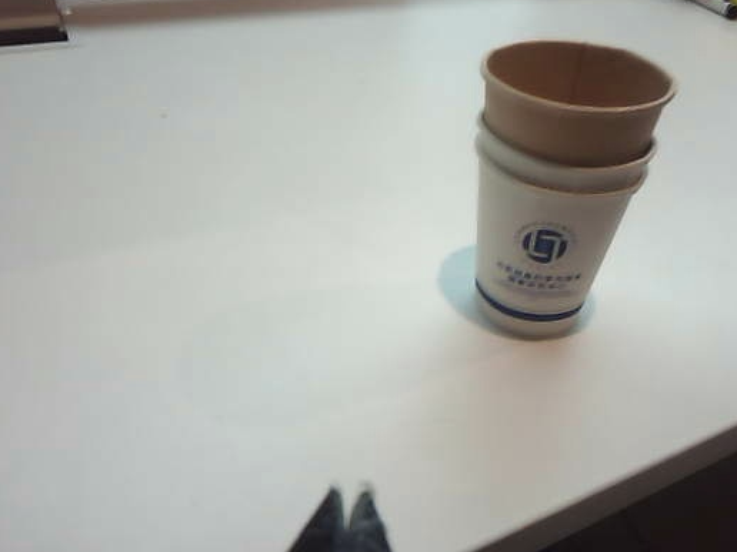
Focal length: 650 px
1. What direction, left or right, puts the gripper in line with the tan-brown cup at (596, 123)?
right
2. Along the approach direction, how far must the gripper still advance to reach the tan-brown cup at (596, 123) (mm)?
roughly 162 mm
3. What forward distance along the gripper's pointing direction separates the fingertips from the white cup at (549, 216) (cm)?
roughly 17.2 cm
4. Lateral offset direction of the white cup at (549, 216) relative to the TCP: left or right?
right
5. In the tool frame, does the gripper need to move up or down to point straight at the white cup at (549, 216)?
down
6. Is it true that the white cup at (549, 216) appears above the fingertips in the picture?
yes
